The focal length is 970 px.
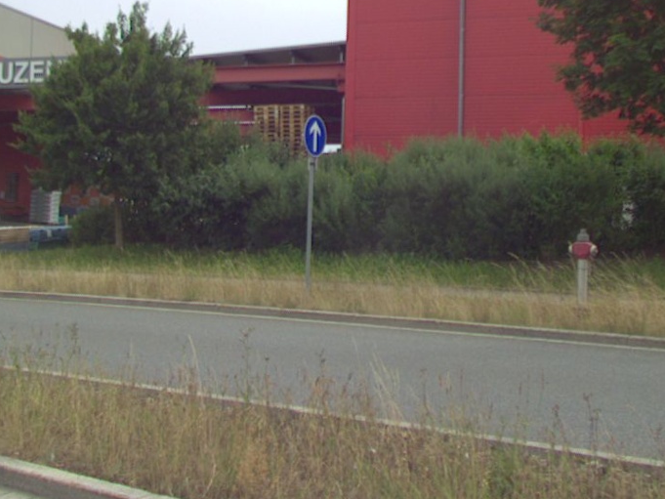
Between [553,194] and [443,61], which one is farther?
[443,61]

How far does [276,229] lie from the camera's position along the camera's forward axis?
75.9ft

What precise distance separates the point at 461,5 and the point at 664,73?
522 inches

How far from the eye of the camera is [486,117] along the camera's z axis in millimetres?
29341

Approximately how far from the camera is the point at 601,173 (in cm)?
1963

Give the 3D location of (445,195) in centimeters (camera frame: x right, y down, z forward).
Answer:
(241, -112, 2097)

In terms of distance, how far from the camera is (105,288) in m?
14.8

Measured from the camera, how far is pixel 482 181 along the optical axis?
67.9 ft

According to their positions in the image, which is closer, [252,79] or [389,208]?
[389,208]

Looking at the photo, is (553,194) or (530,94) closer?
(553,194)

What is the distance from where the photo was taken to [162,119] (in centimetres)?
2415

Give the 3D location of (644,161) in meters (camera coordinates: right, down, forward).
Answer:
(6.86, -1.91, 21.85)

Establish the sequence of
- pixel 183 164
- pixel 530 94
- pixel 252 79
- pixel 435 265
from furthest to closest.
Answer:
pixel 252 79
pixel 530 94
pixel 183 164
pixel 435 265

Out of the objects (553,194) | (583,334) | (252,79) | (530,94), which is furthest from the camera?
(252,79)

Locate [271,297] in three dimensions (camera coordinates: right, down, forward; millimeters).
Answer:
(-846, 632, 13542)

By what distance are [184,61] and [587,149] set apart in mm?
10700

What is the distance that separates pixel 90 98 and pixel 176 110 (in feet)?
8.58

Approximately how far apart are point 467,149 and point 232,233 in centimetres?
615

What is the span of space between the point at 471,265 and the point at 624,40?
5991mm

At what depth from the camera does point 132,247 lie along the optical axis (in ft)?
86.8

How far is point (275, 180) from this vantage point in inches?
905

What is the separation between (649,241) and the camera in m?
21.3

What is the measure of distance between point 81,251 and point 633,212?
14.8 metres
